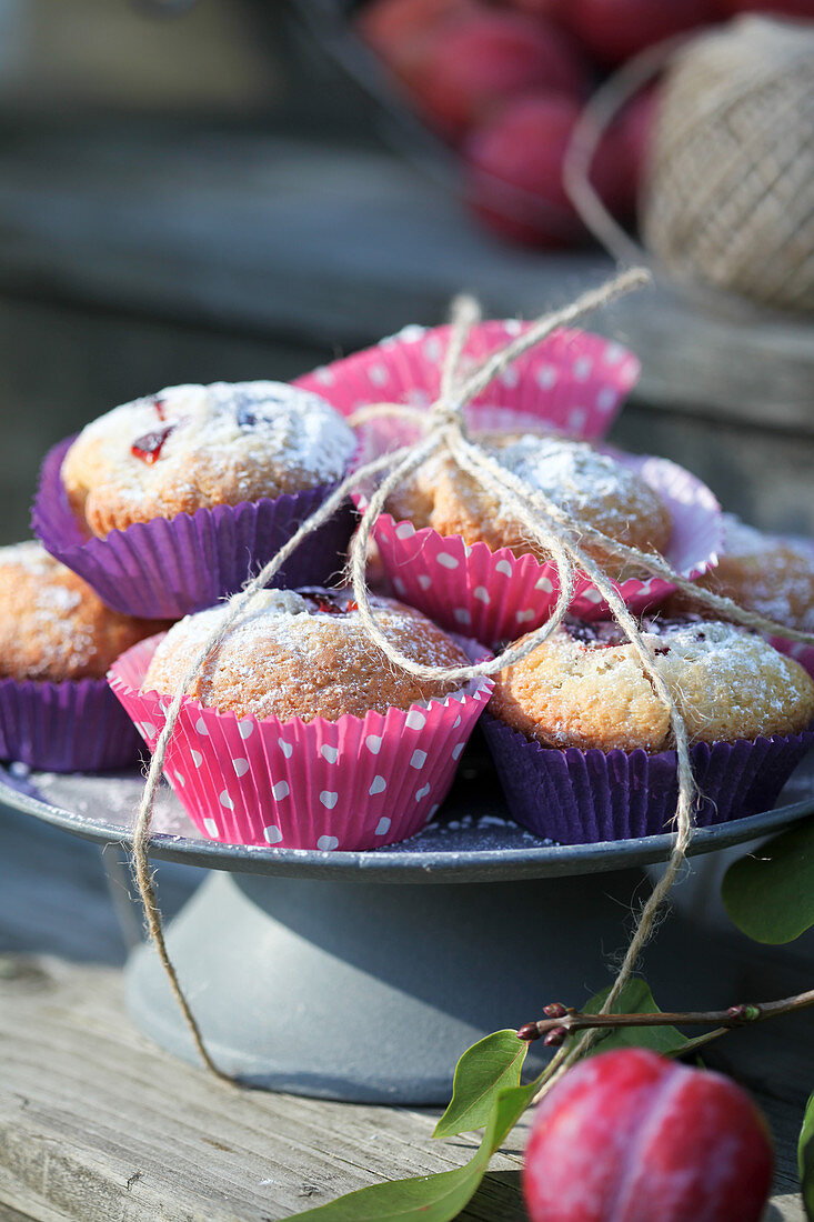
estimated width of the muffin seen at x=304, y=721:
6.3 cm.
camera-to-muffin seen at x=304, y=721 distance:
31.0 cm.
